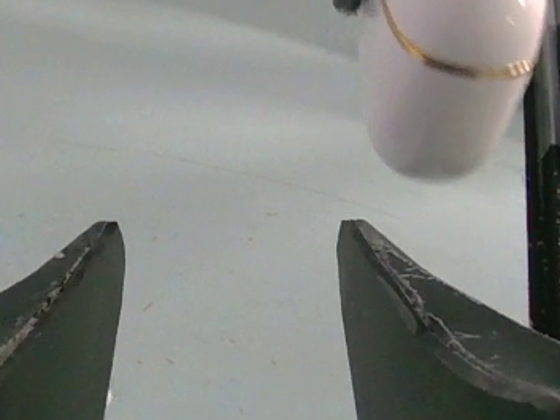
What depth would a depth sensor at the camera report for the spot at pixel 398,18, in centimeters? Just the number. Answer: 10.0
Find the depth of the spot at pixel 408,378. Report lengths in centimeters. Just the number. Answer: 8.9
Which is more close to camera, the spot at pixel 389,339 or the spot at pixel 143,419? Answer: spot at pixel 389,339
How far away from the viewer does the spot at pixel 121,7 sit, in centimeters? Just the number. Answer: 58.3
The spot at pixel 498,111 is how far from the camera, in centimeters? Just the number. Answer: 10.4
